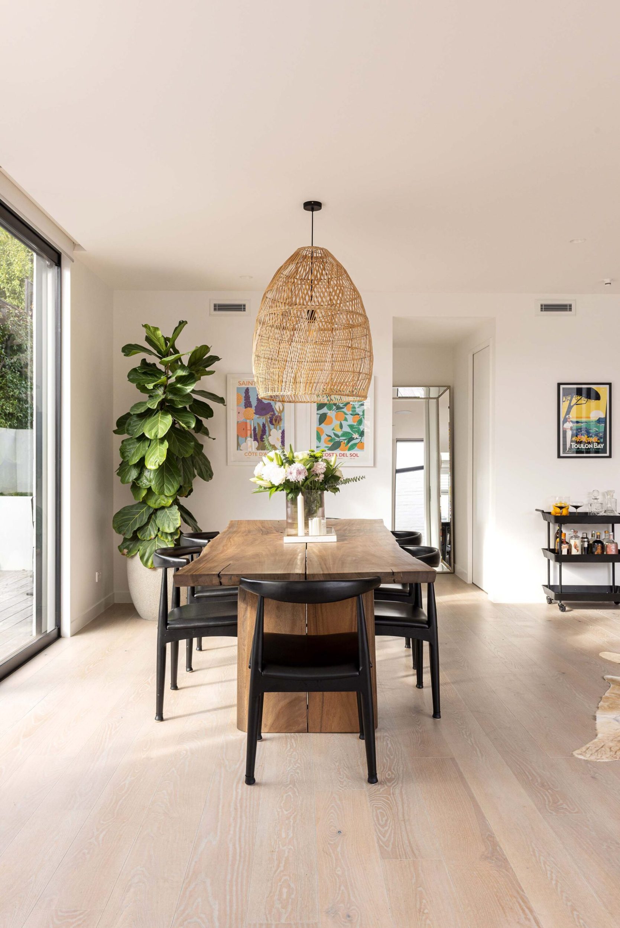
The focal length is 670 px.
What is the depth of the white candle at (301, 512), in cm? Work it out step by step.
Edges: (300, 492), (301, 536)
Physical size ≈ 24.1 cm
Size in pixels = √((301 − 300)² + (536 − 492)²) = 44 px
Depth = focal length × physical size / size in pixels = 670 × 24.1 / 44 = 367.0 cm
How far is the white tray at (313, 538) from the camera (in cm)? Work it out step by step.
Edges: (283, 538), (336, 534)
Physical size ≈ 28.6 cm
Size in pixels = √((336 − 283)² + (538 − 534)²) = 53 px
Depth = focal length × physical size / size in pixels = 670 × 28.6 / 53 = 361.5 cm
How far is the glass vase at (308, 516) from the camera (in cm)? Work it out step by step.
Edges: (306, 489), (306, 536)
Physical size ≈ 25.7 cm
Size in pixels = 536 − 489 = 47 px
Depth = focal length × physical size / size in pixels = 670 × 25.7 / 47 = 366.4 cm
